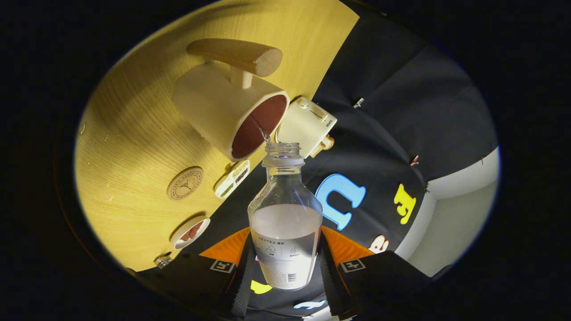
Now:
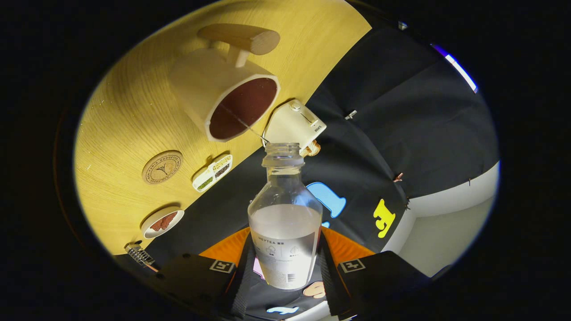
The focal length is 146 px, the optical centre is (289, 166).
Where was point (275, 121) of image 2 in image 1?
[286, 121]
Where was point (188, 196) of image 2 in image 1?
[211, 205]
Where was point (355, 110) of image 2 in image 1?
[362, 98]
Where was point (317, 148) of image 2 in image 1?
[331, 141]
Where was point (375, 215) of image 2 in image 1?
[396, 201]
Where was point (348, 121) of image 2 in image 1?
[357, 109]
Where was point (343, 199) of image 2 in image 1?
[363, 188]
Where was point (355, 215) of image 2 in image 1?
[375, 203]
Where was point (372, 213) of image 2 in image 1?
[392, 199]
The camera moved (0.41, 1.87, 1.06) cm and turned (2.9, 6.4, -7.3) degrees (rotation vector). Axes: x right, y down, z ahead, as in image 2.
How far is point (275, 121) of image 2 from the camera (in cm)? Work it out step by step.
Match in image 1: (286, 121)
Lens distortion: too large to triangulate
Depth ≈ 45.3 cm
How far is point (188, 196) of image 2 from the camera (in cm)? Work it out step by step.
Match in image 1: (211, 205)
Lens distortion: too large to triangulate
Depth ≈ 35.2 cm
